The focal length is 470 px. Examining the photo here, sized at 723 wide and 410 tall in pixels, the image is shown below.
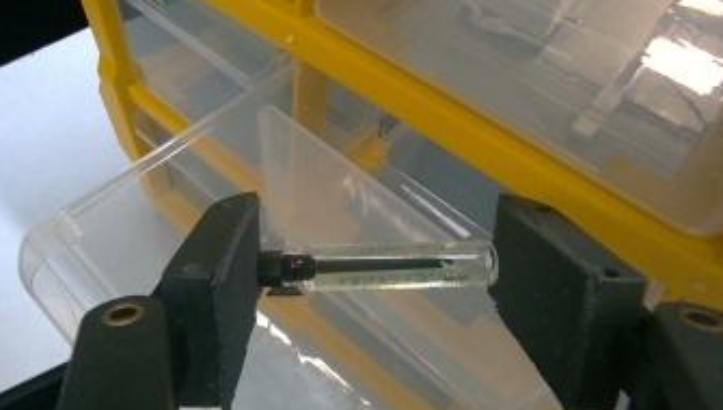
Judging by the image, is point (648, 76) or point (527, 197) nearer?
point (648, 76)

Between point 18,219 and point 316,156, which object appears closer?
point 316,156

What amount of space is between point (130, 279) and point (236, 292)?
0.871ft

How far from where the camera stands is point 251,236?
8.9 centimetres

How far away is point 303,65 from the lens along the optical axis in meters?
0.147

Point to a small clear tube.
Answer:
(396, 266)

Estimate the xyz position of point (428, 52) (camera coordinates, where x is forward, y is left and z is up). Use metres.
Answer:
(0.118, -0.017, 0.038)

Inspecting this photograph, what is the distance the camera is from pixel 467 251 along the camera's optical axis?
0.090 metres

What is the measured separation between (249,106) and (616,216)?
0.101 metres

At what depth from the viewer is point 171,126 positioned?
23.7 cm

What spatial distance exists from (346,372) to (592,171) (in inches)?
8.65

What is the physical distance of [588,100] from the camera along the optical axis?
103mm

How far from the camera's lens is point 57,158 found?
353mm

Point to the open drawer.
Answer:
[93,240]

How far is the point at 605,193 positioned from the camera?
0.110 metres

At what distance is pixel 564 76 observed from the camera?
4.06 inches

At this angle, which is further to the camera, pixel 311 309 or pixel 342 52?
pixel 311 309

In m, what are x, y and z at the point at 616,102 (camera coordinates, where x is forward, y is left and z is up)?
(0.100, -0.052, 0.021)

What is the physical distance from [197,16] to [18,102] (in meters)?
0.323
